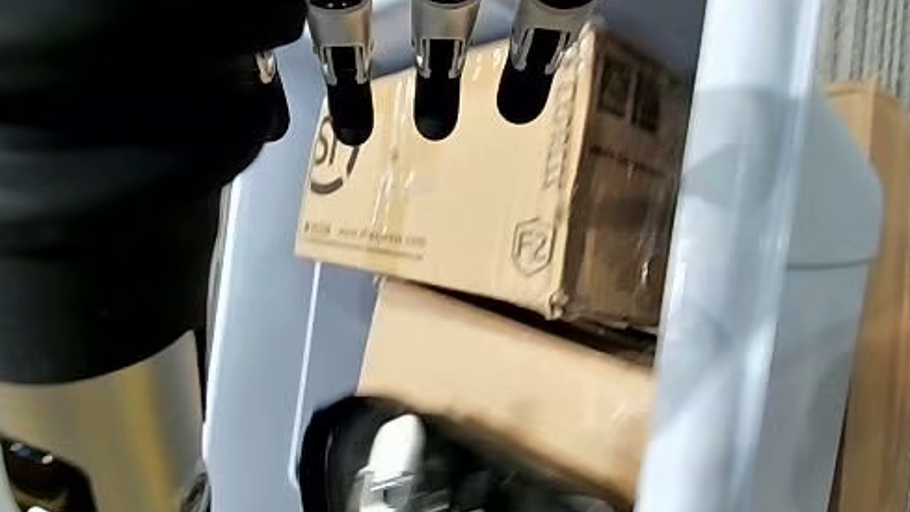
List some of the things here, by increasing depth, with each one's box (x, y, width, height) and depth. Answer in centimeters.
- brown cardboard box: [296, 28, 393, 298]; 25.5 cm
- brown cardboard box: [359, 279, 294, 229]; 27.6 cm

